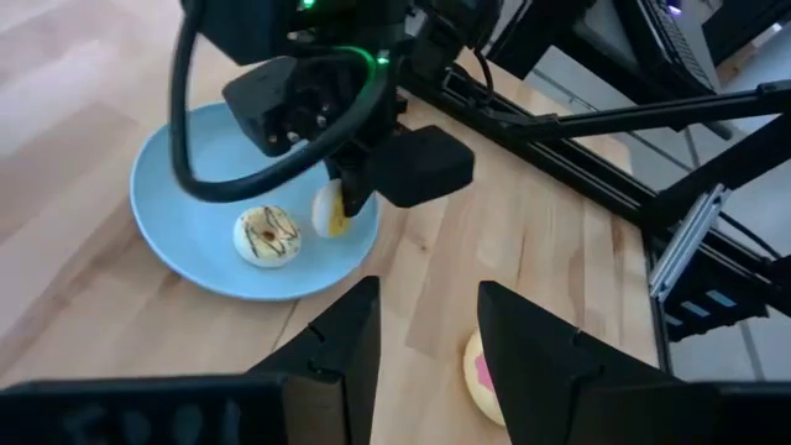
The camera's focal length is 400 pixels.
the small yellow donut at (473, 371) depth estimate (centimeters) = 30.3
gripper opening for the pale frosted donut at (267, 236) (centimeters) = 4.7
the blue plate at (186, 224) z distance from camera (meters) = 0.289
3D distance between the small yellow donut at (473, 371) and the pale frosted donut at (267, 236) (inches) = 7.3
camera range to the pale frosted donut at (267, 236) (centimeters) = 29.2
